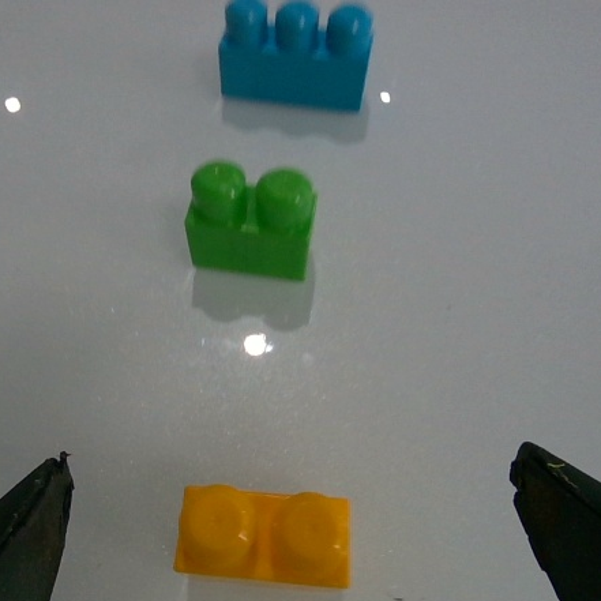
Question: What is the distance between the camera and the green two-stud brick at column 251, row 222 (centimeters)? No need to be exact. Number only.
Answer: 27

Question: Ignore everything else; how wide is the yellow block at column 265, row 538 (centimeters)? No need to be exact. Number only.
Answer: 3

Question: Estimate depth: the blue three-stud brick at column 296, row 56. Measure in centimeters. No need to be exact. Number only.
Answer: 34

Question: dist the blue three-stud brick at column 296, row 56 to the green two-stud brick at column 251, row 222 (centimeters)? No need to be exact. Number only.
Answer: 14

